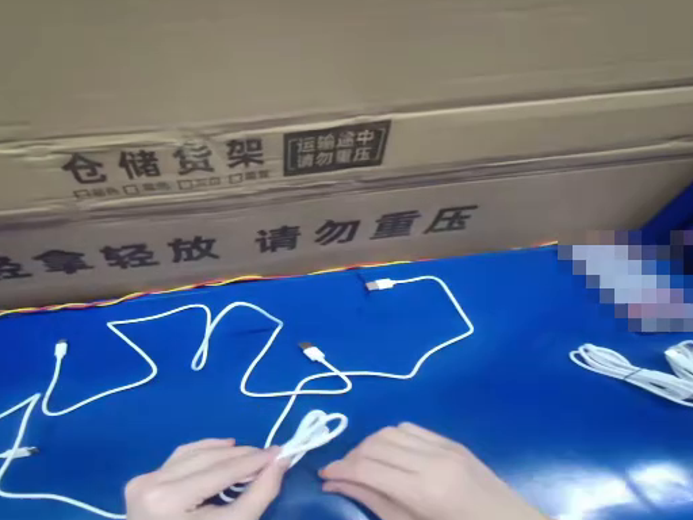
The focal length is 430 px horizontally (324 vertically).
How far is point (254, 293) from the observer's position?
18.18 inches

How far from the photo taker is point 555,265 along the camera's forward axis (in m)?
0.560

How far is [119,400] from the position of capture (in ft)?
1.091

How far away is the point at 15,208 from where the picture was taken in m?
0.307

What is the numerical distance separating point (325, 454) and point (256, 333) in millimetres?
159

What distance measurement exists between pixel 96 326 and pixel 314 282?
9.54 inches

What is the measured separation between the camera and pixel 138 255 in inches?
15.50

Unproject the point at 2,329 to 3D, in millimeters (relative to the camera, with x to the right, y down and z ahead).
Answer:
(-358, 92, 384)

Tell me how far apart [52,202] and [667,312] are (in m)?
0.585

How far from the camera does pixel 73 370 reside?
1.157 ft

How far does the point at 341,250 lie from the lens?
0.481 metres

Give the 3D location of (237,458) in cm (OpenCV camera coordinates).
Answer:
(-7.1, 17.4, 25.3)

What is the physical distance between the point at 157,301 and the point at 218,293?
0.223ft

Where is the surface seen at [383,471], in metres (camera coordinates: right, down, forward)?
(0.024, 0.177, 0.254)

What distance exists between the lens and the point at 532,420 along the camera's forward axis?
0.405m

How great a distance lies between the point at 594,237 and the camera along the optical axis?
0.590 meters
